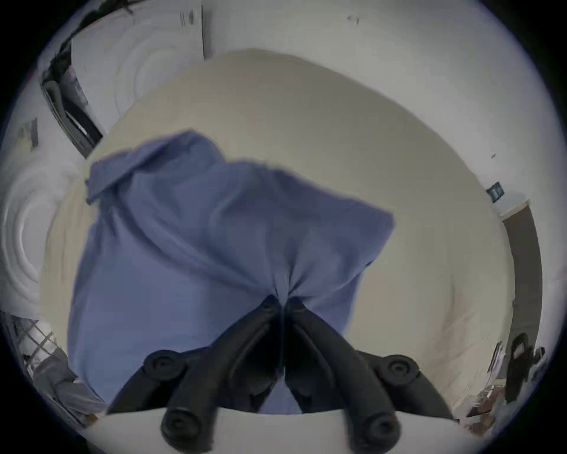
depth reading for the surface at (x=305, y=105) (millimeters) = 313
farther item, the surface at (x=375, y=126) vs the surface at (x=309, y=167) = surface at (x=375, y=126)
the surface at (x=326, y=314) depth value (millimeters) = 180
